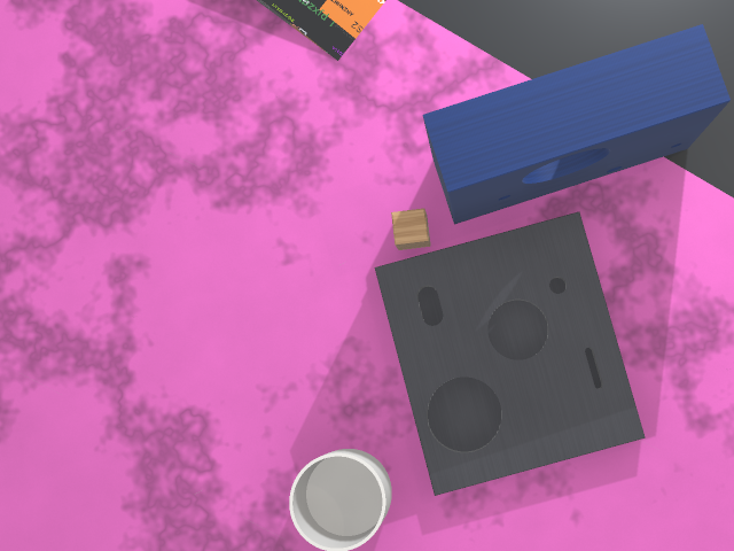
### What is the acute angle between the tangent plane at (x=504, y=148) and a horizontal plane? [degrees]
0

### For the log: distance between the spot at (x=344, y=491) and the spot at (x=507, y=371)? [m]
0.12

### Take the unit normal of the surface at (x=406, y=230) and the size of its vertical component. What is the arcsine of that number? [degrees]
90

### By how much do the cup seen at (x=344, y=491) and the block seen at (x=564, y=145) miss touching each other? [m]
0.14

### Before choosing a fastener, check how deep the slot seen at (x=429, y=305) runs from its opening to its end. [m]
0.01

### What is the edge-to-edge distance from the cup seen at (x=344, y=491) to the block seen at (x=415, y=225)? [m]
0.12

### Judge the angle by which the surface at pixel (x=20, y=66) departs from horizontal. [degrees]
0

